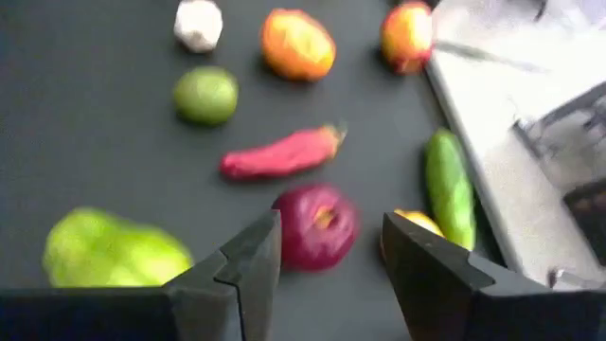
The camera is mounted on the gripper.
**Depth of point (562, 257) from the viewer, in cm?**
174.5

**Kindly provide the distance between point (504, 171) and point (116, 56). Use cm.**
212.9

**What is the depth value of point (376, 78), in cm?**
44.4

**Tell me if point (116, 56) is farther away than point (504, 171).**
no

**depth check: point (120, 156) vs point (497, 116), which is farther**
point (497, 116)

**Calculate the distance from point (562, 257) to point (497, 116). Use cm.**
97.6

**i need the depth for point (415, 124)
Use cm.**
43.2

